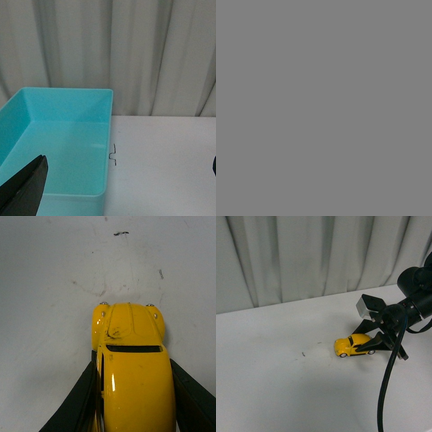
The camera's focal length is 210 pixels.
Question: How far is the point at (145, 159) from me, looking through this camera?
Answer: The scene depth at the point at (145, 159) is 46.2 centimeters.

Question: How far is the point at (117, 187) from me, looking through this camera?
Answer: The scene depth at the point at (117, 187) is 39.5 centimeters.

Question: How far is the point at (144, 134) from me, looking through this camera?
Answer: The scene depth at the point at (144, 134) is 54.1 centimeters.

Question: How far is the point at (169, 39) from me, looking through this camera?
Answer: The scene depth at the point at (169, 39) is 48.8 centimeters.

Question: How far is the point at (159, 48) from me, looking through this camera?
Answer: The scene depth at the point at (159, 48) is 51.7 centimeters.

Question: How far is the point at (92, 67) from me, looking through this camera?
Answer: The scene depth at the point at (92, 67) is 54.2 centimeters.

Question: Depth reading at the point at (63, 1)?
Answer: The point at (63, 1) sits 45.4 centimeters from the camera.

